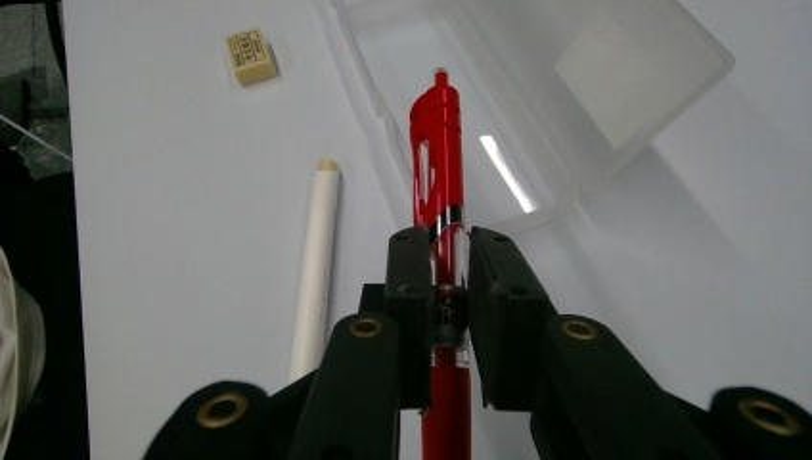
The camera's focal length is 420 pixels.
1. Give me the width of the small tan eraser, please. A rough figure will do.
23 mm.
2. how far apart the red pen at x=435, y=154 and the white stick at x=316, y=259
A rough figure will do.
104 mm.
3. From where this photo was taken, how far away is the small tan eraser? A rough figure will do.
245 mm.
